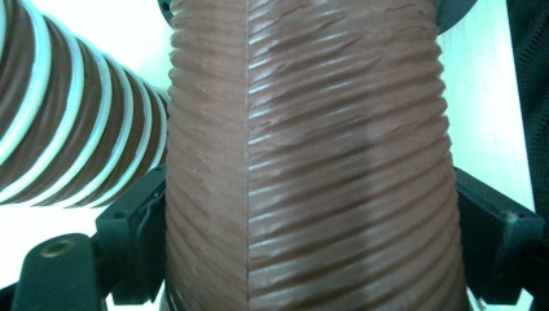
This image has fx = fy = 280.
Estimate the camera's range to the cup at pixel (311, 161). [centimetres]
Looks like 5.1 cm.

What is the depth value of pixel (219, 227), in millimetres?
That's 55 mm.

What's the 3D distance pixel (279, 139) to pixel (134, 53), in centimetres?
Approximately 19.2 cm.

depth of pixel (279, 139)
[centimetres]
Approximately 5.1 cm.

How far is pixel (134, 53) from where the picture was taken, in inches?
Roughly 7.8 in from the viewpoint.

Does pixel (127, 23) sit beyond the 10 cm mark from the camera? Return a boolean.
true

